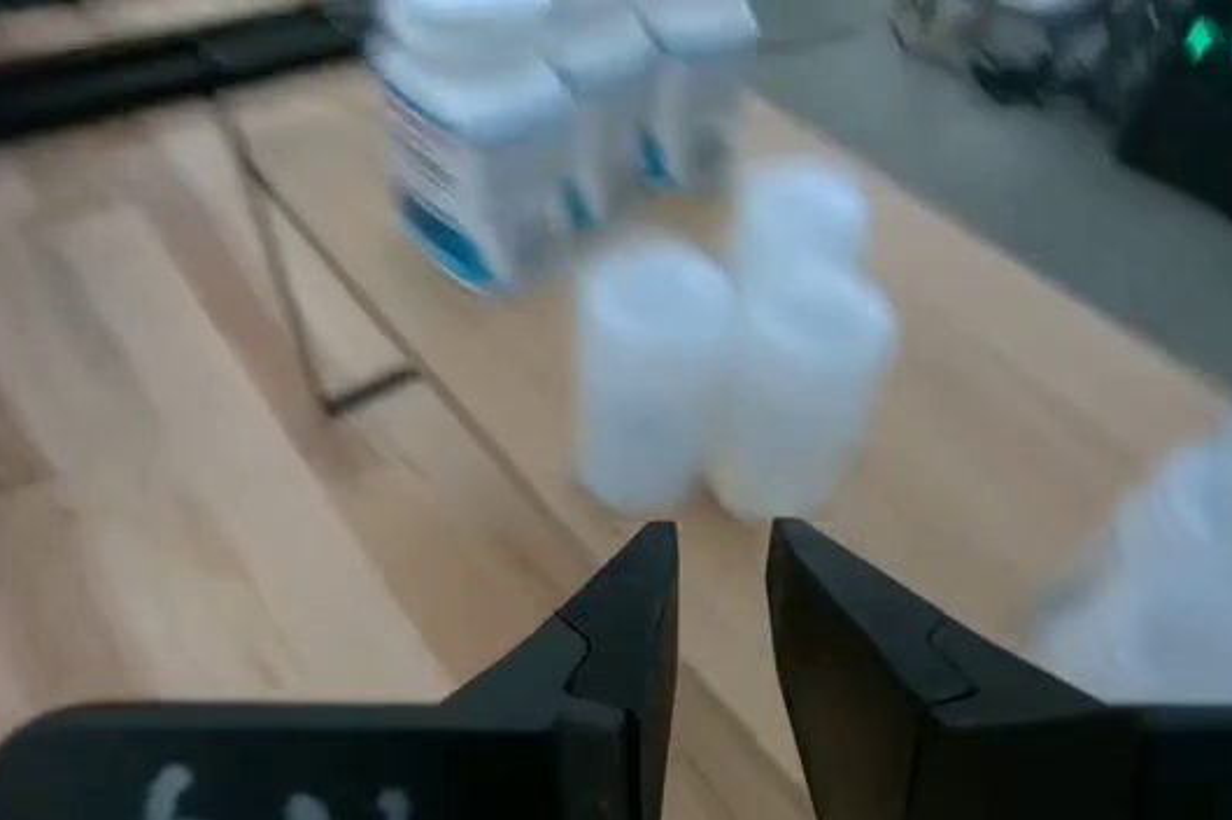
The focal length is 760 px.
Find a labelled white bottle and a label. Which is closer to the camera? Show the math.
Labelled white bottle: pixel (818, 324), depth ≈ 16.0 cm
Label: pixel (483, 208), depth ≈ 21.2 cm
Depths: 16.0 < 21.2
Closer to the camera: labelled white bottle
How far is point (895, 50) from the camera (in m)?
2.50
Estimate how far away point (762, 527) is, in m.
0.19
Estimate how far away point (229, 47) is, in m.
0.61
